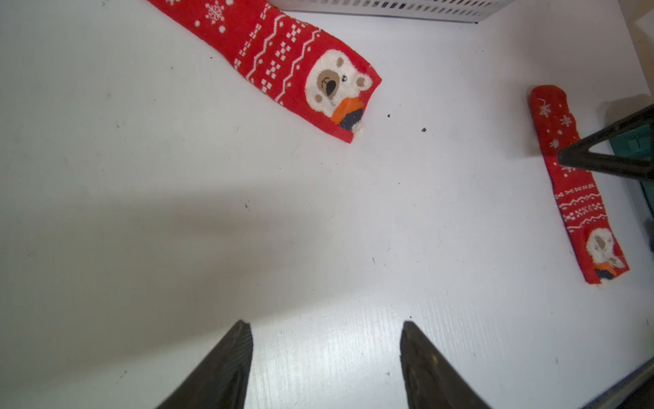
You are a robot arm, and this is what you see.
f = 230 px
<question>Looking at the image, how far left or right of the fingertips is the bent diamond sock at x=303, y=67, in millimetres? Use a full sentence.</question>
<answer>Laterally, the bent diamond sock at x=303, y=67 lies away from the gripper tips by 18 mm left.</answer>
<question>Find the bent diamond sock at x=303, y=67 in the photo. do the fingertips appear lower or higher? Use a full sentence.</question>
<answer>In the photo, the fingertips appear lower than the bent diamond sock at x=303, y=67.</answer>
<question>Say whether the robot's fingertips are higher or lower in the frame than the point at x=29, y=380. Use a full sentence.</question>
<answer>The robot's fingertips are higher in the frame.</answer>
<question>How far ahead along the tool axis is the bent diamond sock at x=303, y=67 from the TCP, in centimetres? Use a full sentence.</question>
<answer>Looking down the gripper's axis, the fingertips are behind the bent diamond sock at x=303, y=67 by 15.3 cm.</answer>
